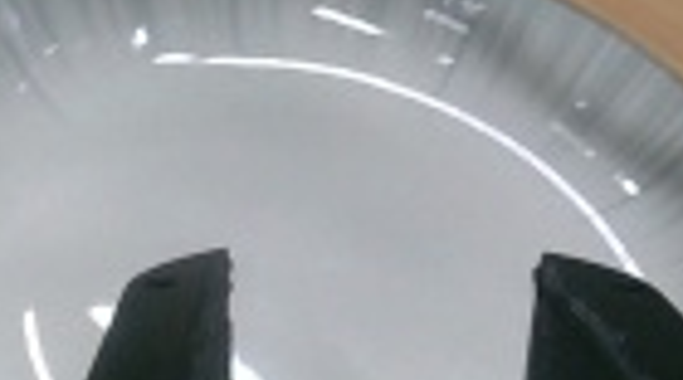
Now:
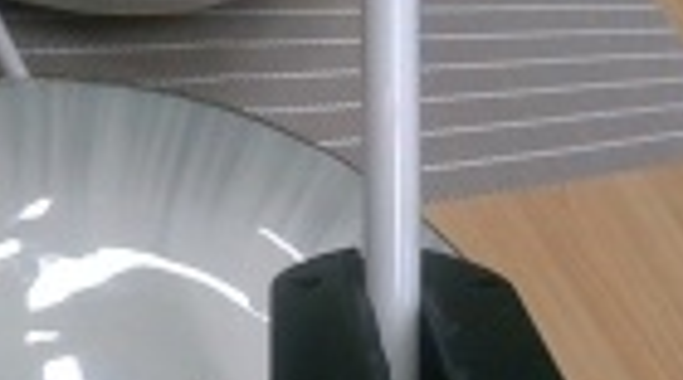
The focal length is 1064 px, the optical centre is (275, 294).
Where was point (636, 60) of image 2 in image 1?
out of view
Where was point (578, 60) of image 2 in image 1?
out of view
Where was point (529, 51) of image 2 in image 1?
out of view
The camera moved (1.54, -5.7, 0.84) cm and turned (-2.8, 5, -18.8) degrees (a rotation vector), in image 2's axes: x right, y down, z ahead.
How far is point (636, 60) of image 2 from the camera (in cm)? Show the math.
In image 1: out of view, so can't triangulate
Estimated depth ≈ 40.8 cm
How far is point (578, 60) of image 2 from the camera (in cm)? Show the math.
In image 1: out of view, so can't triangulate
Estimated depth ≈ 38.9 cm
